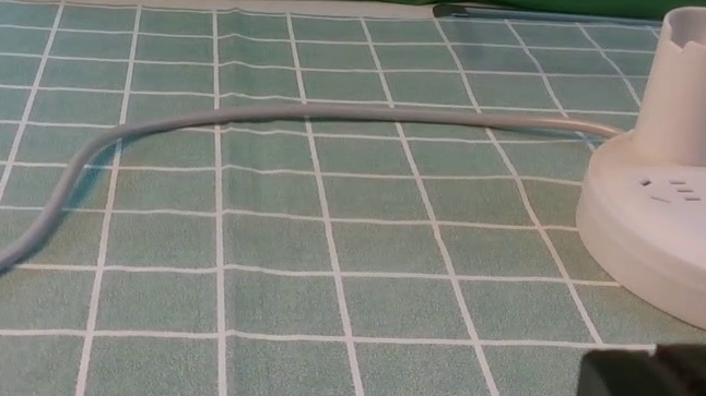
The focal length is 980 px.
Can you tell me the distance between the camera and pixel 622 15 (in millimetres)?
677

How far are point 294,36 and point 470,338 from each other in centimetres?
28.5

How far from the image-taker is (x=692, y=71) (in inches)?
16.74

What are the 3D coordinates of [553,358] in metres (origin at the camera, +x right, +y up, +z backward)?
(0.073, -0.059, -0.372)

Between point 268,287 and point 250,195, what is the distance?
68 millimetres

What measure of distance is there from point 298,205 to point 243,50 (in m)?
0.17

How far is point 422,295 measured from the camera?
39.5 centimetres

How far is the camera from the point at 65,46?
560mm

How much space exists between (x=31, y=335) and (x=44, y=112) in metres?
0.17

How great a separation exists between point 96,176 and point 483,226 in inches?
6.94

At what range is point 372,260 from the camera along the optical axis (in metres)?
0.41

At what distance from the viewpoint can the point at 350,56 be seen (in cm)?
58.6

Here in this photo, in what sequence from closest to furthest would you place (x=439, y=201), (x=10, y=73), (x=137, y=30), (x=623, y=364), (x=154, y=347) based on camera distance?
(x=623, y=364) → (x=154, y=347) → (x=439, y=201) → (x=10, y=73) → (x=137, y=30)

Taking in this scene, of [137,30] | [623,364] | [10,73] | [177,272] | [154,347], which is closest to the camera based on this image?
[623,364]

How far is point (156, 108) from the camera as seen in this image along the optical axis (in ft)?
1.66

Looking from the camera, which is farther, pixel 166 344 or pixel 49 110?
pixel 49 110

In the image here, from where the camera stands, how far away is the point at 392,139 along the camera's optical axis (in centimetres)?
50.5

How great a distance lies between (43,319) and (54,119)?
157mm

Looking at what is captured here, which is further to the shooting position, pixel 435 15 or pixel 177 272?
pixel 435 15

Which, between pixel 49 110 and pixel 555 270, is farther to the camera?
pixel 49 110

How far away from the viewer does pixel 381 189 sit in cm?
46.2

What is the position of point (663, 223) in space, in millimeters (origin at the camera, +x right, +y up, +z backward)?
(123, -10, -404)

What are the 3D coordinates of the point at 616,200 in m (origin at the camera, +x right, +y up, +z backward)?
(0.109, -0.001, -0.419)
